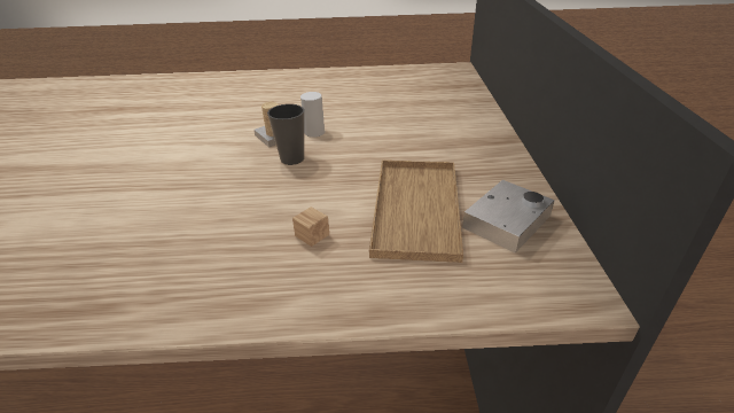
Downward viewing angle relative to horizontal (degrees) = 36
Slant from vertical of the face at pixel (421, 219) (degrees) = 90
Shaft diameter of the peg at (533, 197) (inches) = 1.2
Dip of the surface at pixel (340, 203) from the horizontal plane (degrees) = 0
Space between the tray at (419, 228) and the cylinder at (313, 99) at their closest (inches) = 7.3
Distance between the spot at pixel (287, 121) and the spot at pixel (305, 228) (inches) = 9.6
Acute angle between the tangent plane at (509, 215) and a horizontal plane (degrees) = 0
